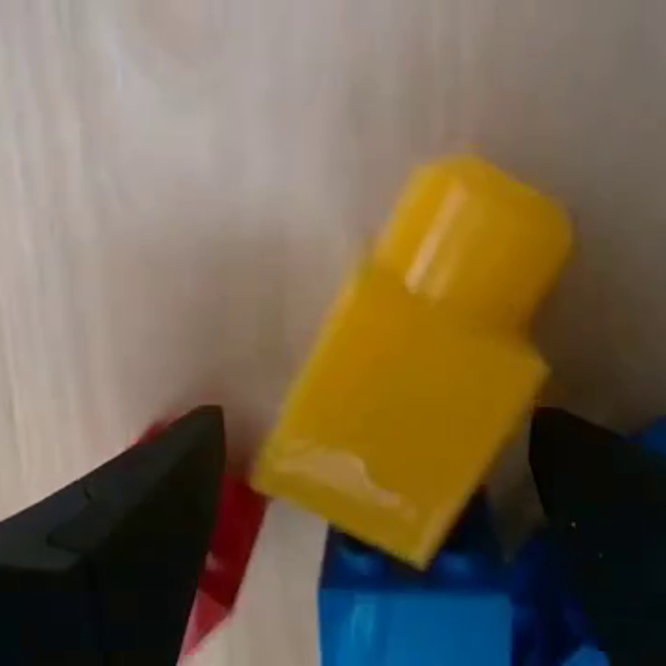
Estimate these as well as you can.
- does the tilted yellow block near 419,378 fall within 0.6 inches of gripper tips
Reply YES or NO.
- NO
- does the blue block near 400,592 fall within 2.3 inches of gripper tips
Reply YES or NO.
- YES
